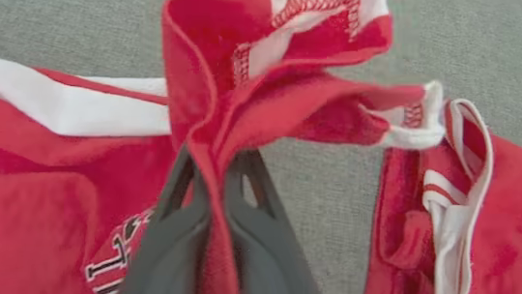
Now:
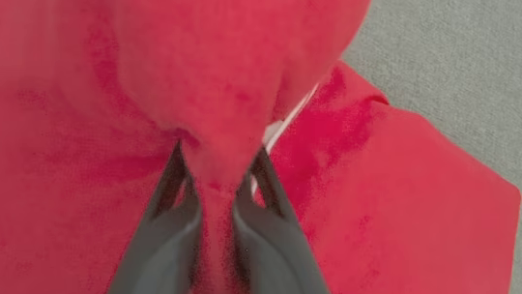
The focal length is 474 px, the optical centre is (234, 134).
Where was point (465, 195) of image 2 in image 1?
out of view
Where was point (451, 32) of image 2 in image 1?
out of view
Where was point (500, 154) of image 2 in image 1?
out of view
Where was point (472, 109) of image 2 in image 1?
out of view
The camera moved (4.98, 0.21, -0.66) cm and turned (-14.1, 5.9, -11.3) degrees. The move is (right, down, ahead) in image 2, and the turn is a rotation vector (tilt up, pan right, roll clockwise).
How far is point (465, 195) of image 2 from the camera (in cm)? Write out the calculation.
Same point in image 1: out of view, so can't triangulate
Depth by eye ~ 26.5 cm
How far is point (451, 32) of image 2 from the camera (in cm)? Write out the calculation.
Same point in image 1: out of view, so can't triangulate
Depth by eye ~ 31.5 cm
